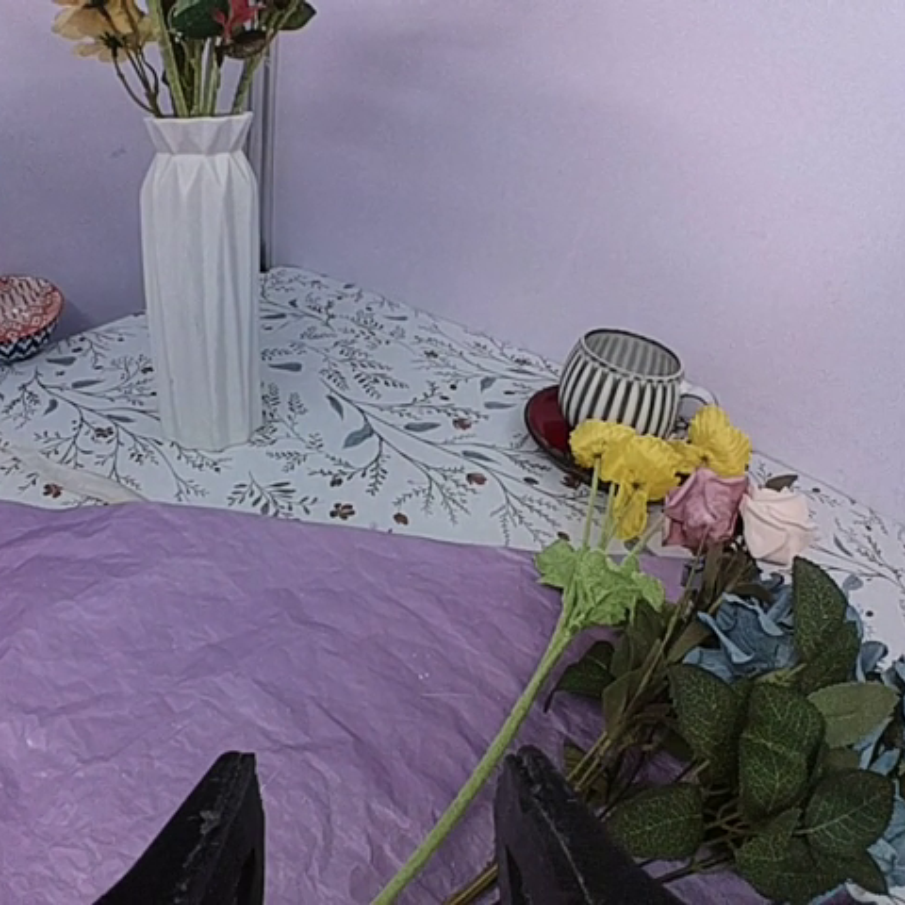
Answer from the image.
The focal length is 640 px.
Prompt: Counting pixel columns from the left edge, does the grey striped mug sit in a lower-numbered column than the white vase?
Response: No.

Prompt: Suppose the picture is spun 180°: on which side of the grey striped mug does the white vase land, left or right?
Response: Right.

